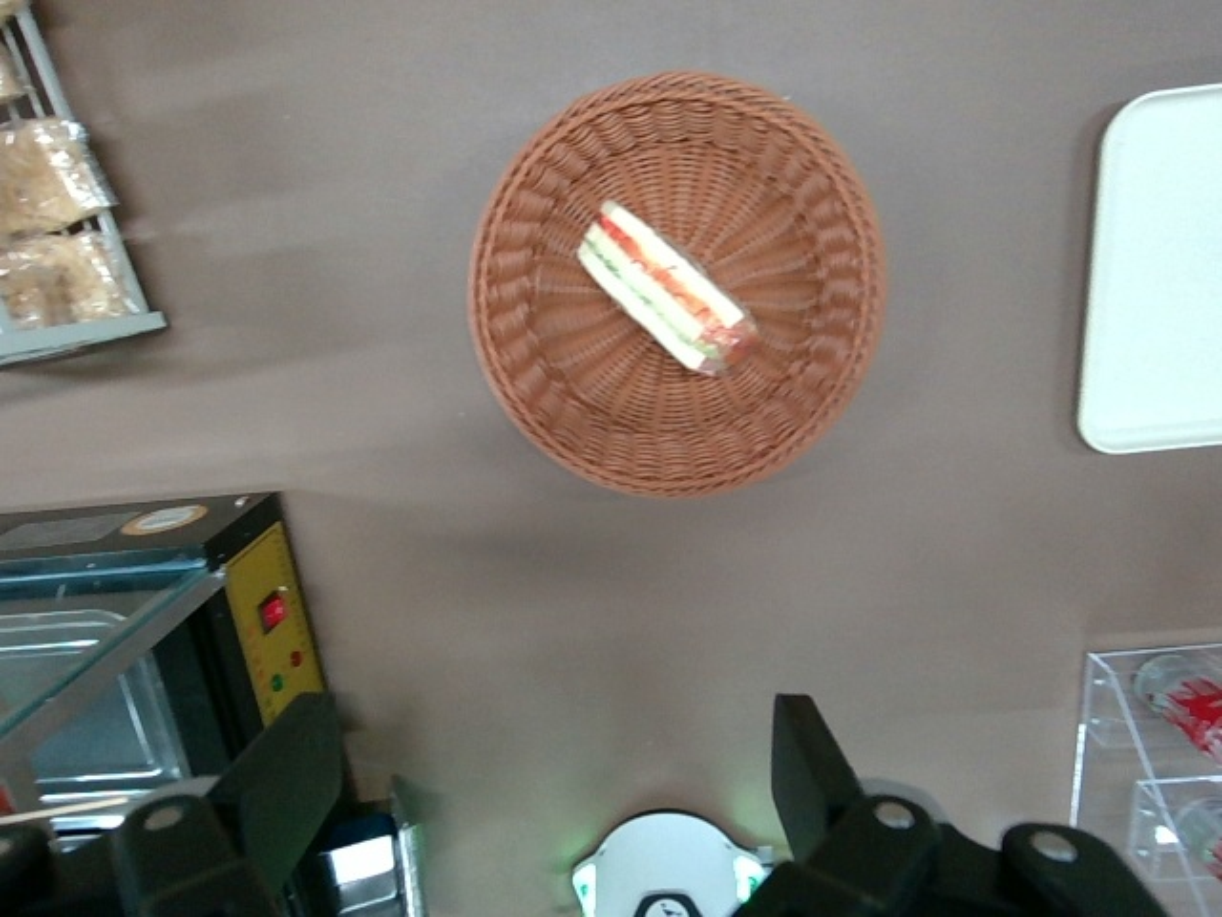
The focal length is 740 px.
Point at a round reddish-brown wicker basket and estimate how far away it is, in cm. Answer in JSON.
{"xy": [556, 383], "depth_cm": 58.6}
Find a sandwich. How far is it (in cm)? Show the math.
Location: (659, 291)
Edge pixels: (632, 318), (687, 261)
Size in the image = sqrt((687 - 632)^2 + (318 - 261)^2) = 79 px
Physical size ≈ 5.1 cm
Distance = focal length * physical size / size in the image = 740 * 5.1 / 79 = 47.8 cm
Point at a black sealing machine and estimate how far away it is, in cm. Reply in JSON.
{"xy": [134, 652], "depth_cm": 44.5}
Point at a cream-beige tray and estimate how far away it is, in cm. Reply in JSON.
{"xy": [1165, 268], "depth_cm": 55.5}
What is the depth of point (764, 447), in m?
0.564
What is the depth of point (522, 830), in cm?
74.3
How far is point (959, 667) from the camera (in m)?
0.668
